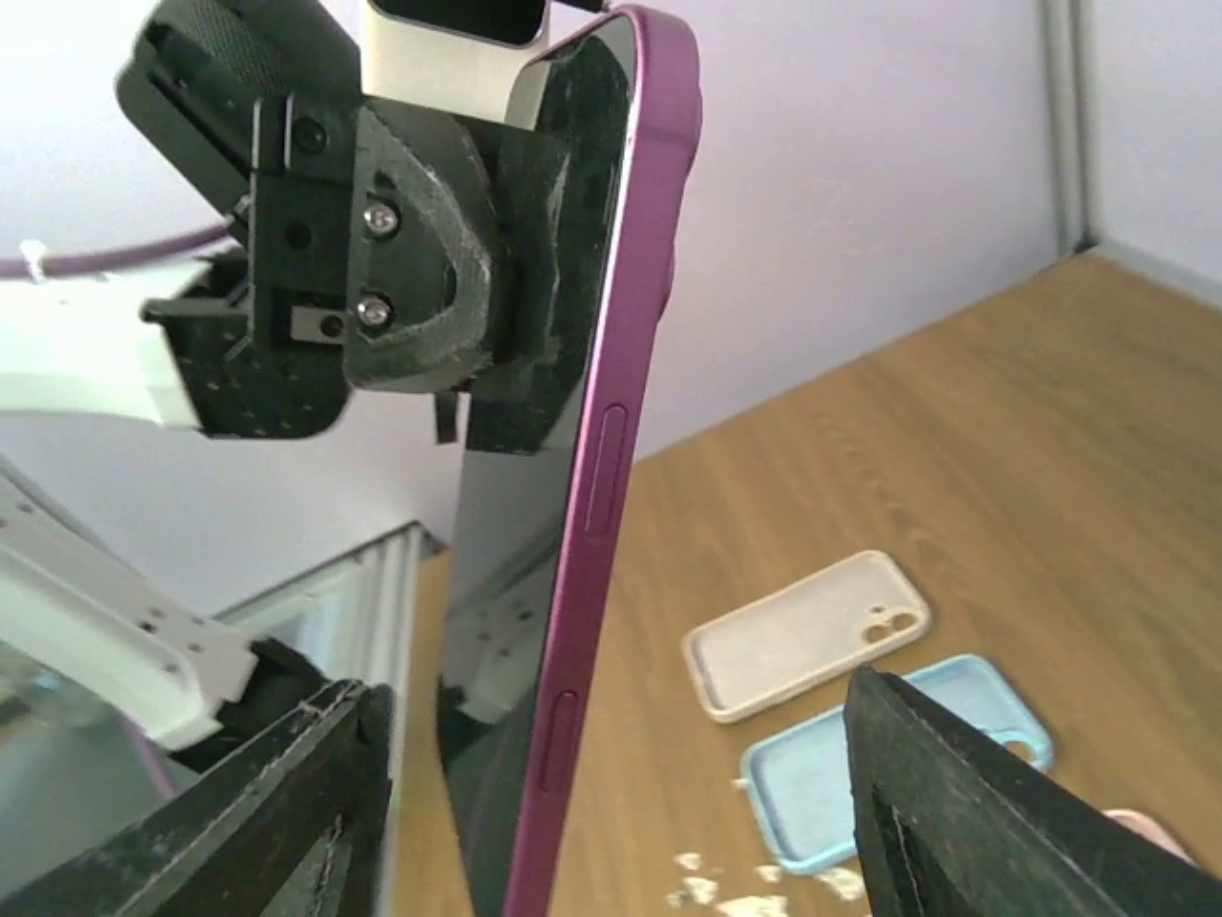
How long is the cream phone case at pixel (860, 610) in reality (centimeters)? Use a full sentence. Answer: Based on the photo, the length of the cream phone case at pixel (860, 610) is estimated at 15.5 cm.
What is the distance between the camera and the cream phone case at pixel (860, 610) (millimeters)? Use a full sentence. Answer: The camera is separated from the cream phone case at pixel (860, 610) by 484 mm.
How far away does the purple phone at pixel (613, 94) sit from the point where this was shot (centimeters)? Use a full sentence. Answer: The camera sees the purple phone at pixel (613, 94) at a depth of 8.9 cm.
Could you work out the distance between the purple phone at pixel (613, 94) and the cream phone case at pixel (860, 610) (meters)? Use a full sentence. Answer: Going straight from the purple phone at pixel (613, 94) to the cream phone case at pixel (860, 610) covers 0.449 m.
